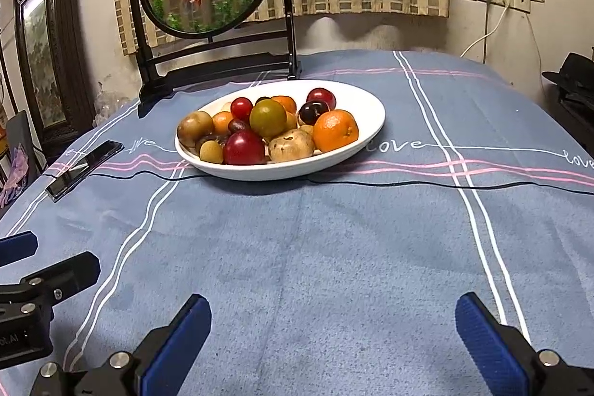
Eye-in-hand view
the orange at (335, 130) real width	4 centimeters
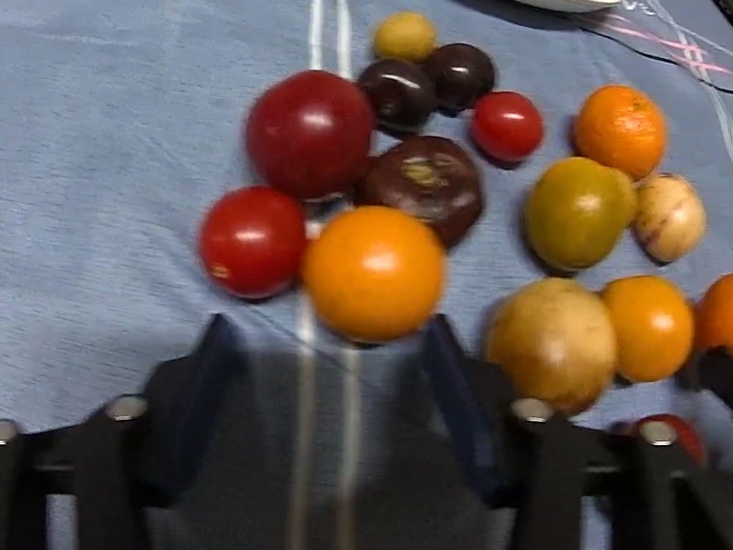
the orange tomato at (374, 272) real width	4 centimeters
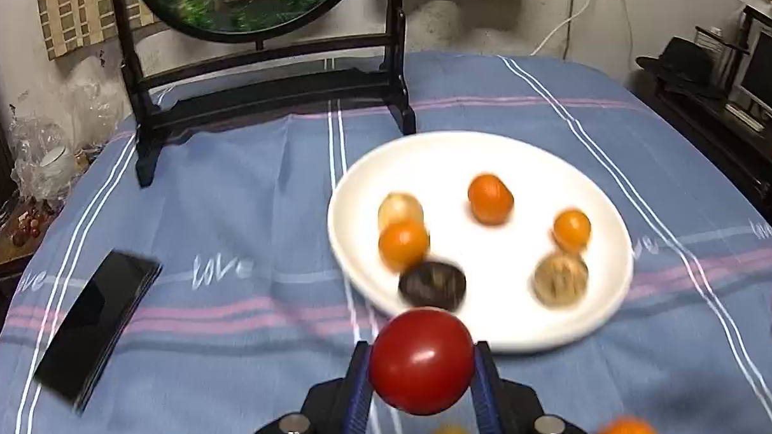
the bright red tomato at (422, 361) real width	3 centimeters
